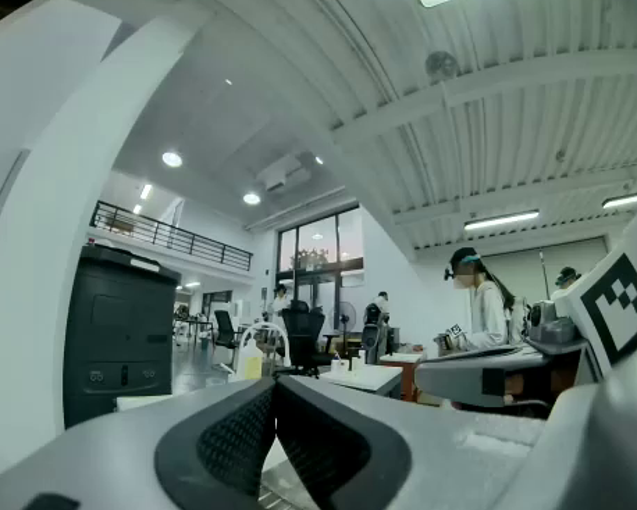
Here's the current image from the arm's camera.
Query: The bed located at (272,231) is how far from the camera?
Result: I don't see the bed anywhere in the frame.
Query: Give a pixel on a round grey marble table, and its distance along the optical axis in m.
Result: I don't see any round grey marble table in this image.
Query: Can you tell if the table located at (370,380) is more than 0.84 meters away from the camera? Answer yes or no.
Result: Yes
